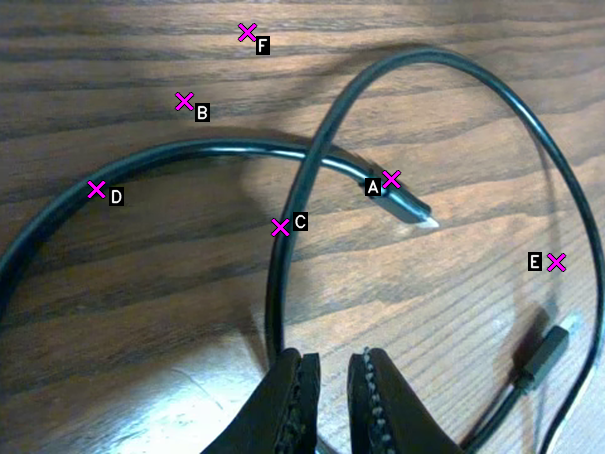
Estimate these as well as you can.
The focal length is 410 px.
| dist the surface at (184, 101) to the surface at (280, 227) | 0.039m |
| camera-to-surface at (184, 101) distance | 0.100m |
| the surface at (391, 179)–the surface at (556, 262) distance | 0.115m |
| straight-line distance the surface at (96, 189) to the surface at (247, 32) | 0.054m |
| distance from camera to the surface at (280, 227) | 0.110m |
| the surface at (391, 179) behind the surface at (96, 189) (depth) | 0.036m |
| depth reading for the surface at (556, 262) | 0.186m |
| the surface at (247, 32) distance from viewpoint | 0.107m |
